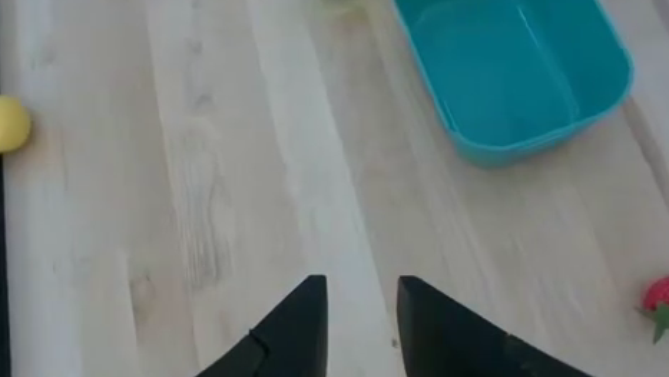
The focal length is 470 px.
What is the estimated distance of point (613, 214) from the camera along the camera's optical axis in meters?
0.294

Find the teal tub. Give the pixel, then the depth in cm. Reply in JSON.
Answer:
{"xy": [510, 50], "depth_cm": 33.7}

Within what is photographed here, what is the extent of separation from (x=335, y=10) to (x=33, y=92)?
28.4cm

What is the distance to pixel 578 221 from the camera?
0.974 feet

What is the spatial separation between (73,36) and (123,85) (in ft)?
0.269

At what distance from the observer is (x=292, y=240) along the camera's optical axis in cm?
33.2

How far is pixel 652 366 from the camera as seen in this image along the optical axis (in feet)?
0.870

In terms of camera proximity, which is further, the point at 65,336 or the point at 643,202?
the point at 65,336

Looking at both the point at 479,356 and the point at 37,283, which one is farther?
the point at 37,283

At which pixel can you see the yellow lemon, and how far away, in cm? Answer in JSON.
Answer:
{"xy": [0, 122], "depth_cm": 37.4}

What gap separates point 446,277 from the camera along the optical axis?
0.303 m

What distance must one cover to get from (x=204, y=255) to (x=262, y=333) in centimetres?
28.3

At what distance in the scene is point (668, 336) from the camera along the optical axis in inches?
10.56

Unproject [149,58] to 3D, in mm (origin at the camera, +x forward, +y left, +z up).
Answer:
(404, 160, 112)

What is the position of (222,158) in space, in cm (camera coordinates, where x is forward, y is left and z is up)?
(36.2, 8.7, 2.3)

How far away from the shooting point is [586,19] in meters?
0.287

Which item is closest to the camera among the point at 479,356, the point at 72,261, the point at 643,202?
the point at 479,356

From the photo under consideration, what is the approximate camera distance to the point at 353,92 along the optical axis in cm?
35.5

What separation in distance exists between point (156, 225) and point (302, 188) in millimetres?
120
